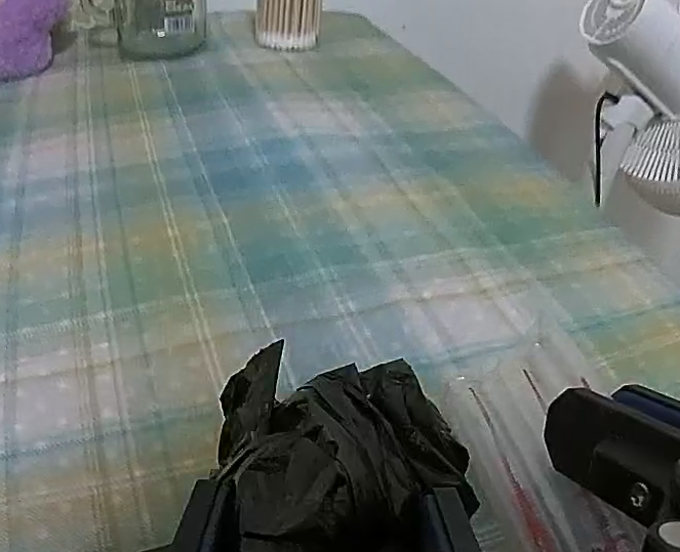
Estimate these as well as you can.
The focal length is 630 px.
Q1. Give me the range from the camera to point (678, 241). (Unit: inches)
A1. 41.9 inches

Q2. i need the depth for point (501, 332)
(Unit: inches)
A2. 9.7 inches

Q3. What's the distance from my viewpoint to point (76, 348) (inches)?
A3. 8.7 inches

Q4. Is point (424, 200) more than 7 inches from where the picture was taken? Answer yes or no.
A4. yes

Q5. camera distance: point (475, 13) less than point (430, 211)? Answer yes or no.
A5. no

